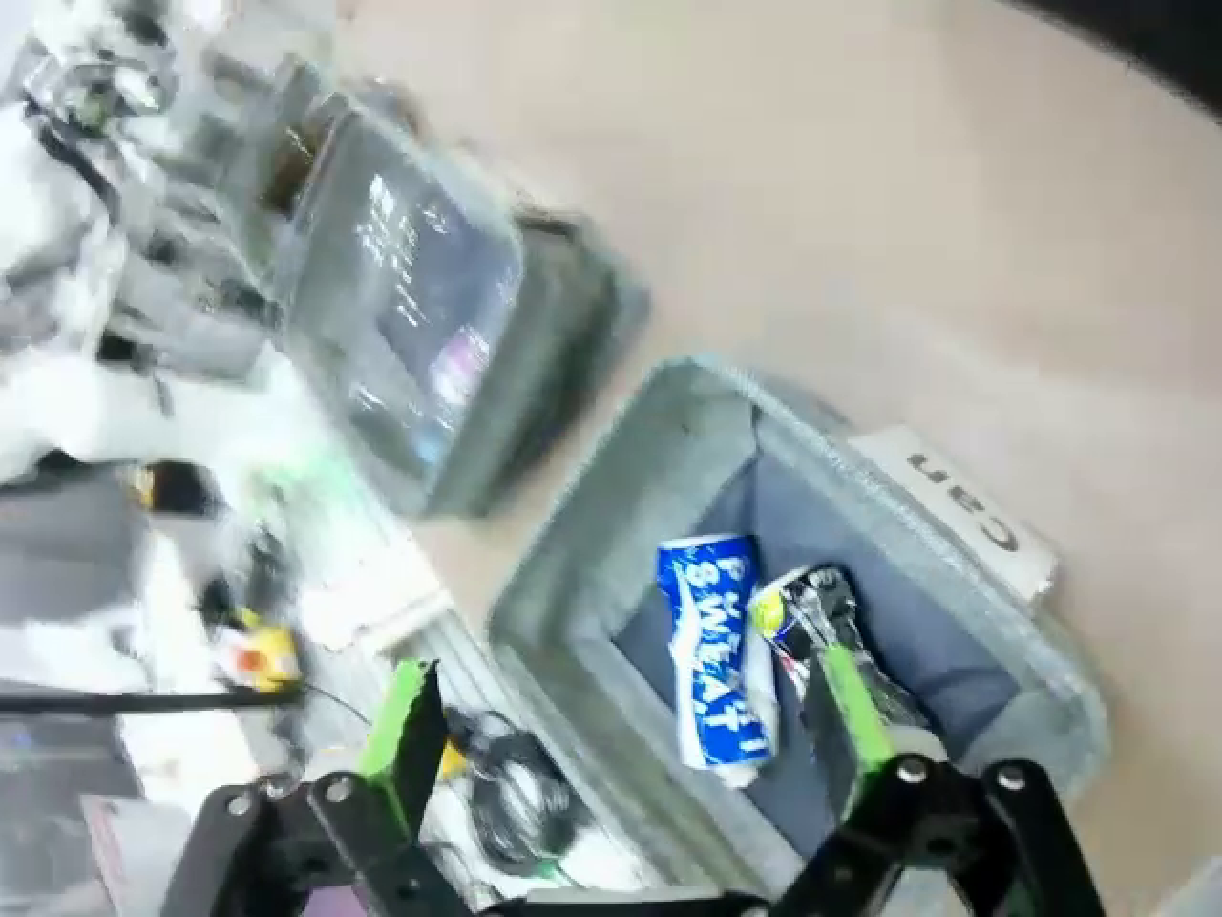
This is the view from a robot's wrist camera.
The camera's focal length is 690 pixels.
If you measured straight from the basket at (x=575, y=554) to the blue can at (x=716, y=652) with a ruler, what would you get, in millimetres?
112
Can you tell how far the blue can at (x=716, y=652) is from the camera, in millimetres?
346
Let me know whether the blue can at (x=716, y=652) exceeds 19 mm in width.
yes
